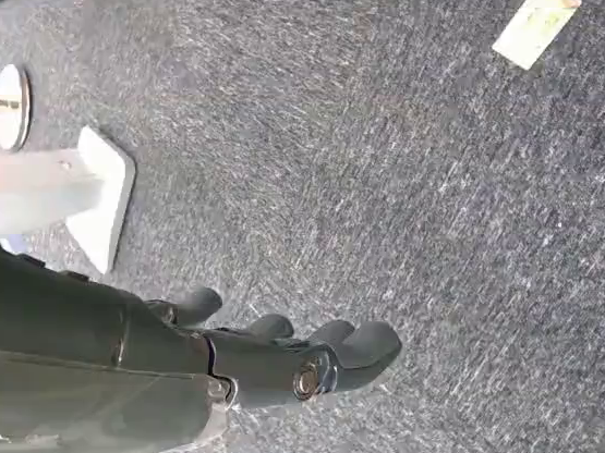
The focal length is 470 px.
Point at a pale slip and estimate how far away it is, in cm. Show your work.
Pixel: (537, 25)
Endpoints: (517, 10), (554, 38)
Size in the image = √((554 - 517)² + (38 - 10)²) = 46 px
Real size ≈ 5.6 cm
Distance = focal length · real size / size in the image = 470 · 5.6 / 46 = 57.2 cm
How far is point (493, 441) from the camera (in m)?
0.60
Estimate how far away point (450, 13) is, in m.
0.62
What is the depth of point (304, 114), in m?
0.78
